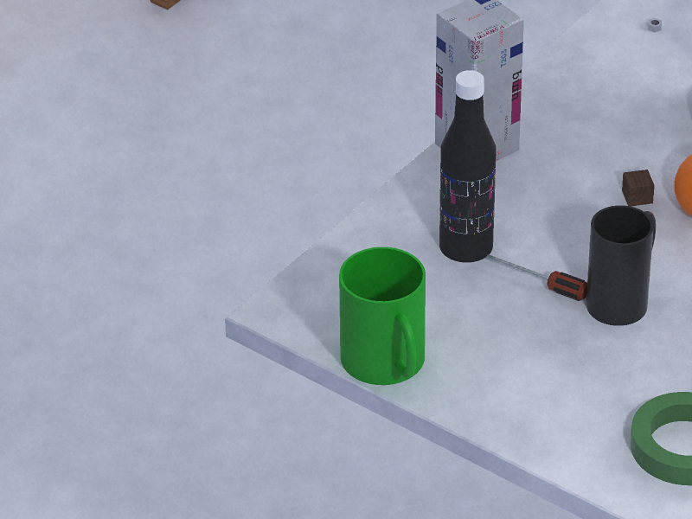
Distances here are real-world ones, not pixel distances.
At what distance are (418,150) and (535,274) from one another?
1.703 m

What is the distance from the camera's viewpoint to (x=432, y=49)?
506.4cm

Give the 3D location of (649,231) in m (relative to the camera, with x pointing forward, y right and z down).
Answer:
(3.074, 0.323, -0.030)

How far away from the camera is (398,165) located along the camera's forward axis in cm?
481.5

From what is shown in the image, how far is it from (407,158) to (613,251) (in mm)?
1801

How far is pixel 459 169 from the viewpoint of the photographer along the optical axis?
3110mm

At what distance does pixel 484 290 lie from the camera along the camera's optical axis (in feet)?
10.359

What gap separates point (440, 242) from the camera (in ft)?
10.507

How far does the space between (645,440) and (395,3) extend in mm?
2332

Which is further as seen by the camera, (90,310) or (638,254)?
(90,310)

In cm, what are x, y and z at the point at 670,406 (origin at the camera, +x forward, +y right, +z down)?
(297.9, 33.5, 15.2)

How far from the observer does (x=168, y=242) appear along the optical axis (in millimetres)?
4669

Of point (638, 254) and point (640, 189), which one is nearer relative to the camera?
point (638, 254)

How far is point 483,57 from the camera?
3216mm

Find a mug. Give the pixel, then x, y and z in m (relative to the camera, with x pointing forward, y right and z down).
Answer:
(619, 264), at (3.054, 0.290, 0.005)

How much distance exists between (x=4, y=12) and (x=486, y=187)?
86.55 inches

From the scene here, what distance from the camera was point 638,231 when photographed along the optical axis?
10.159 ft

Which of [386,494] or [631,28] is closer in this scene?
[631,28]
